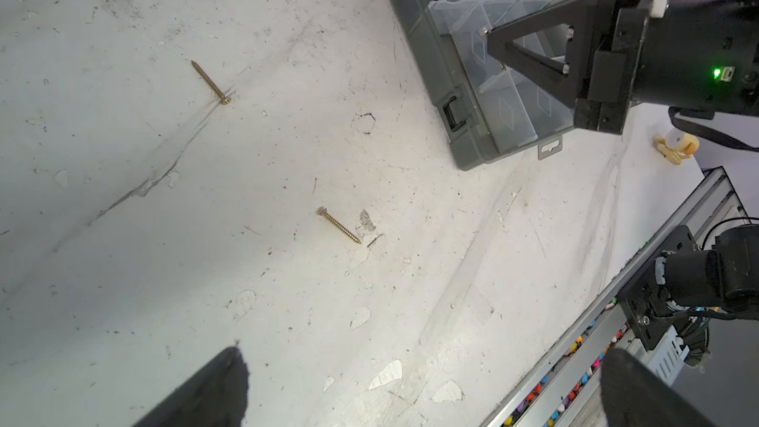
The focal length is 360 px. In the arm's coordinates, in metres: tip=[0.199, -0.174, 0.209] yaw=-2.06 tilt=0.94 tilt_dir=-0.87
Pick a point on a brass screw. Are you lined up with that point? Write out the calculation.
Brass screw: at (323, 212)
Where the gripper would land if lowered vertically: (299, 341)
Offset right in the image ≈ 0.007 m
Offset up in the image ≈ 0.087 m
Image right, in the arm's axes = (cos(yaw), sin(yaw)) = (cos(-2.06), sin(-2.06)) = (-0.470, -0.883)
Image up, in the arm's axes = (-sin(yaw), cos(yaw)) = (0.883, -0.470)
Move = offset right × image right + offset up × image up = 0.007 × (-0.470, -0.883) + 0.087 × (0.883, -0.470) = (0.074, -0.047) m
New position = tip + move = (0.199, -0.174) + (0.074, -0.047) = (0.273, -0.221) m
Distance to move = √(0.074² + (-0.047)²) = 0.088 m
Lined up (within 0.02 m)? 0.088 ≥ 0.02, so no
